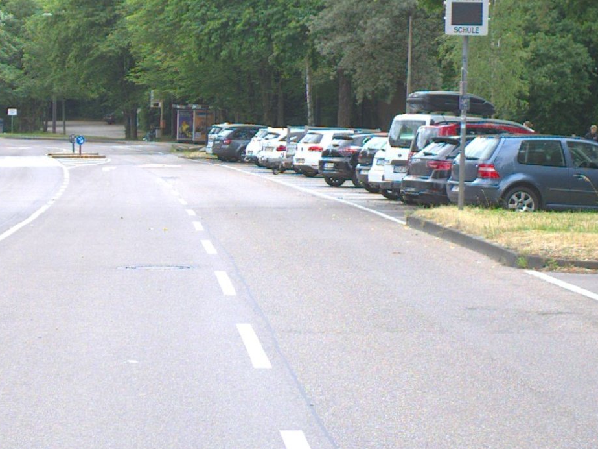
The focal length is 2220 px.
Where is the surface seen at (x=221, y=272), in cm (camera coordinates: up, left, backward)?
(-49, 79, -2288)

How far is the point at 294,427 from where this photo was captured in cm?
1150

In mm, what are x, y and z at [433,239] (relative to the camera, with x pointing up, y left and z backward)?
(-196, -1762, -29166)

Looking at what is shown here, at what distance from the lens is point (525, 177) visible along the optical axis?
1389 inches

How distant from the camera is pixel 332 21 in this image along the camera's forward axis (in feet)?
257

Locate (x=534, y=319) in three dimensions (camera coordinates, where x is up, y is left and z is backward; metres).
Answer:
(-0.76, -1.90, -18.04)

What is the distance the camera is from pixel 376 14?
77.4m

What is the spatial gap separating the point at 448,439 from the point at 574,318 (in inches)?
275

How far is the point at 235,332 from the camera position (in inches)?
647

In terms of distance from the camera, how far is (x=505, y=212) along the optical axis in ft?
104

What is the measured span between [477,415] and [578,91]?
222ft

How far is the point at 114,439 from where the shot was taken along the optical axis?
10874 millimetres

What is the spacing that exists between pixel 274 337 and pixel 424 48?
202ft

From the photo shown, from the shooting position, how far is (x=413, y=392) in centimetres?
1293

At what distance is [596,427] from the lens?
461 inches
